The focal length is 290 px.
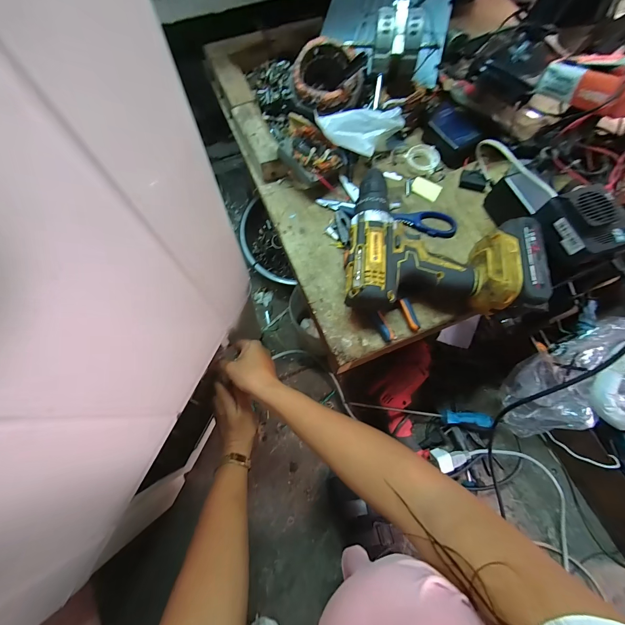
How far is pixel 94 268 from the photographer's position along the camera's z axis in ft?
0.541

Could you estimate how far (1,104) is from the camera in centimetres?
10.3

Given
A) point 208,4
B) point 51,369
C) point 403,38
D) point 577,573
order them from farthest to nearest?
point 577,573 > point 208,4 > point 403,38 > point 51,369

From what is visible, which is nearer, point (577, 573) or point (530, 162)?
point (530, 162)

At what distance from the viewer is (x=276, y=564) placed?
22.09 inches

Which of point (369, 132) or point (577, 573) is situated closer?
point (369, 132)

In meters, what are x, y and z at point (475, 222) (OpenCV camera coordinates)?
(0.239, -0.134, 0.435)

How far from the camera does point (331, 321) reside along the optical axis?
378 mm

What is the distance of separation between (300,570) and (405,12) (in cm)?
92.7

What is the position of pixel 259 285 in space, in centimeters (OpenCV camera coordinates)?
(-14.0, -7.3, 76.5)

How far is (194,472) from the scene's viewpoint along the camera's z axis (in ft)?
1.981

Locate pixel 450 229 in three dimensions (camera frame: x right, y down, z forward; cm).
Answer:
(19.4, -11.8, 41.7)

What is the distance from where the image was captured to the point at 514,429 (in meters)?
0.583

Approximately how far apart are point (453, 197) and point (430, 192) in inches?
1.37

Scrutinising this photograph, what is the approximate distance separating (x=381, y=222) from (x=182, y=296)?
0.778 feet

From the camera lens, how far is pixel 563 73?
39.5cm

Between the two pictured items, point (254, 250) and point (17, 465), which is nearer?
point (17, 465)

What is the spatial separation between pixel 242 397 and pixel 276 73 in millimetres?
518

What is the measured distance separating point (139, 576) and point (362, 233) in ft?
2.161

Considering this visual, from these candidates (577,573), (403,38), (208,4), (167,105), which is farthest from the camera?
(577,573)

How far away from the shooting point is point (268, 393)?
0.398 m

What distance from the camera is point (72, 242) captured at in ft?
0.472

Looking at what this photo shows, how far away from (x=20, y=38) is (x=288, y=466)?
663mm
